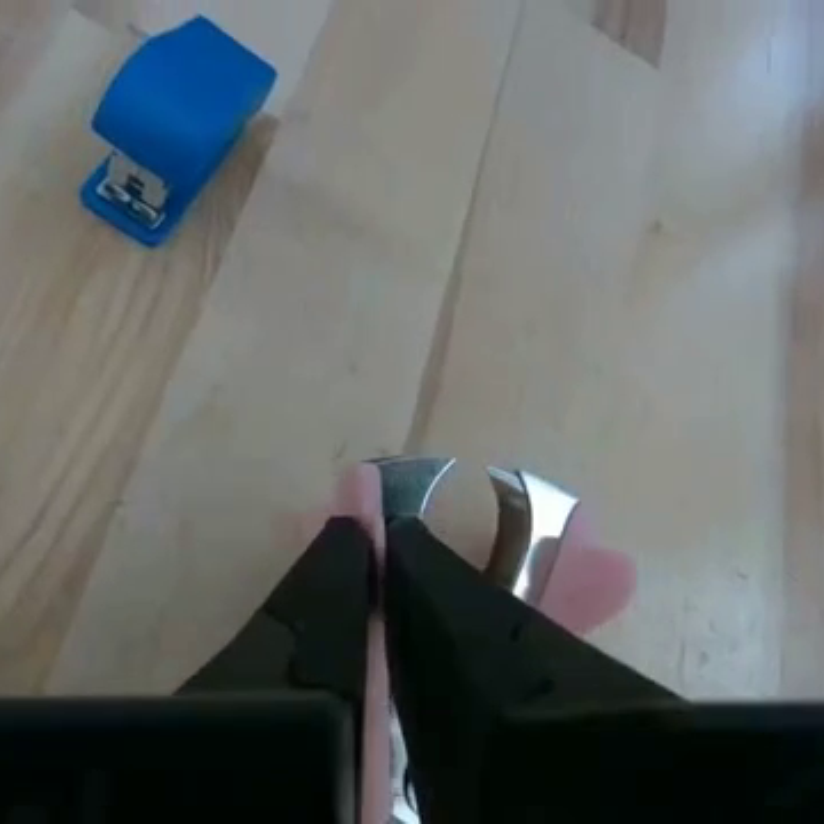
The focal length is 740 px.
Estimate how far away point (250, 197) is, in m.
0.139
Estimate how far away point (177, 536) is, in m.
0.116
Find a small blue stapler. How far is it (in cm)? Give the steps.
Location: (175, 127)
Opposite edges: (108, 86), (219, 164)
Size in the image = √((219 − 108)² + (164 − 86)²) = 136 px
True size ≈ 2.0 cm
Distance = focal length × true size ÷ size in the image = 740 × 2.0 ÷ 136 = 10.9 cm
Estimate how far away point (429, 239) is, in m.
0.152
